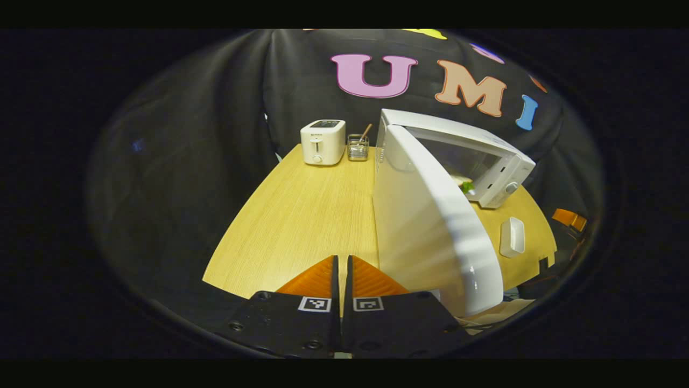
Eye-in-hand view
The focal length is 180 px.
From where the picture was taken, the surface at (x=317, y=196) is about 44.5 cm away.
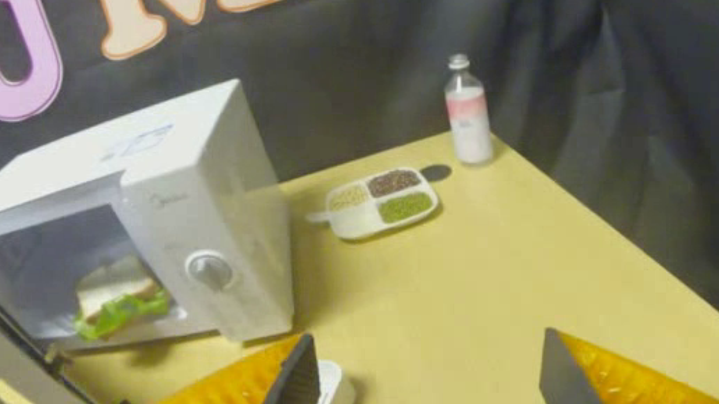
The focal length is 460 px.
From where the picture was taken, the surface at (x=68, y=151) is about 51.0 cm away.
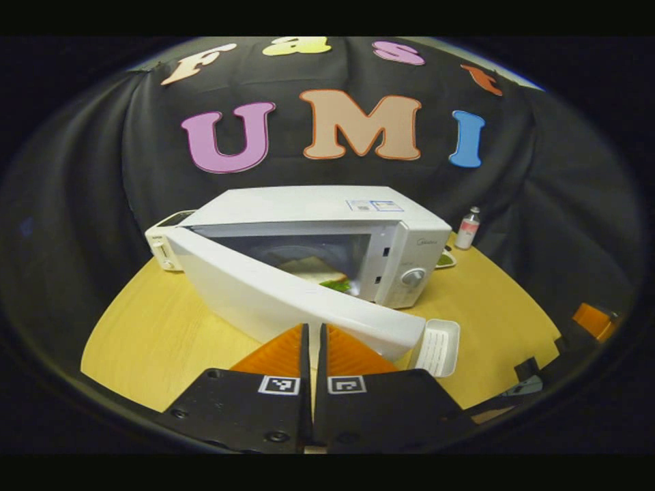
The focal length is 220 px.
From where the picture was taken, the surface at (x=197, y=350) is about 30.2 cm away.
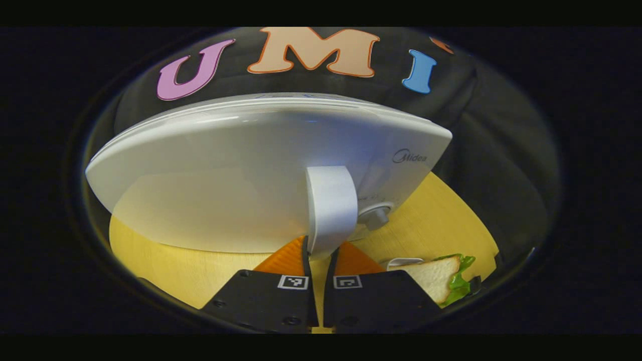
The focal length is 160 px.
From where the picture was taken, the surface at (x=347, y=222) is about 8.5 cm away.
